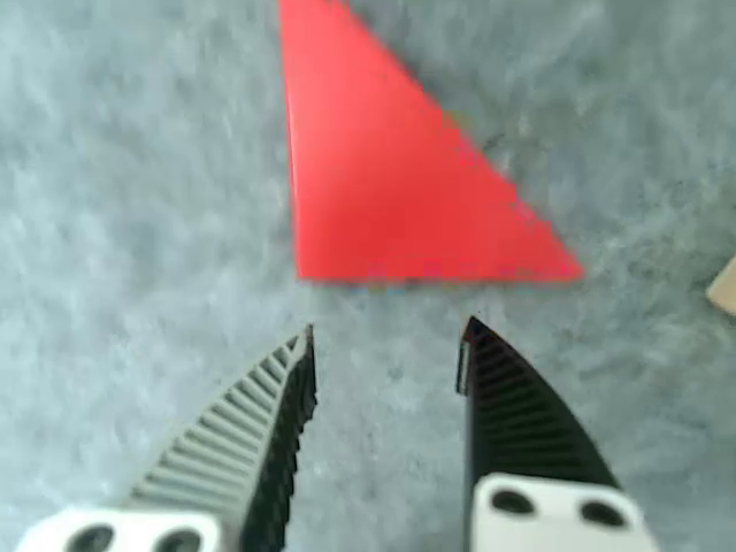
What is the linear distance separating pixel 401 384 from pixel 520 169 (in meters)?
0.06

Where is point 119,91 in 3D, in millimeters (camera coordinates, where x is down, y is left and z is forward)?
(-34, 45, 100)

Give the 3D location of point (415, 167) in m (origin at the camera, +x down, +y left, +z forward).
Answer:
(-0.020, -0.012, 0.103)

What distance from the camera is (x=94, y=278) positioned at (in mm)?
120

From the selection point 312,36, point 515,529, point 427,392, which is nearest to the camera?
point 515,529

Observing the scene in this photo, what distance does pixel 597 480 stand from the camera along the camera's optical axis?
0.08 meters

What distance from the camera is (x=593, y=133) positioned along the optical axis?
4.10 inches

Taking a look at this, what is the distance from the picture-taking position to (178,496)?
0.08 m

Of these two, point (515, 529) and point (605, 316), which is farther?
point (605, 316)

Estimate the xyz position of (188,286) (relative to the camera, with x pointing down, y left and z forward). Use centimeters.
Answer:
(0.4, 3.9, 12.0)

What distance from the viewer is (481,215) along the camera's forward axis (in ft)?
0.36

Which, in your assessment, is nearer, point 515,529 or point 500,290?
point 515,529

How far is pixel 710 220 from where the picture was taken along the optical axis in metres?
0.11

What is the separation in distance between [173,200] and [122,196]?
0.01 m

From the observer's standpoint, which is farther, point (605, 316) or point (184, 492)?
point (605, 316)

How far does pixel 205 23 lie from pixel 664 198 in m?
0.10

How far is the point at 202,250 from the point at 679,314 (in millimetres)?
112

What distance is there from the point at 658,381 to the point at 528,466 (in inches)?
2.98

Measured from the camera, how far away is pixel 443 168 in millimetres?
104

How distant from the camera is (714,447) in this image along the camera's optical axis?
0.499 ft

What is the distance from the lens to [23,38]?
0.10 m

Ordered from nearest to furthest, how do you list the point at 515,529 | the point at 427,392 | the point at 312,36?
1. the point at 515,529
2. the point at 312,36
3. the point at 427,392
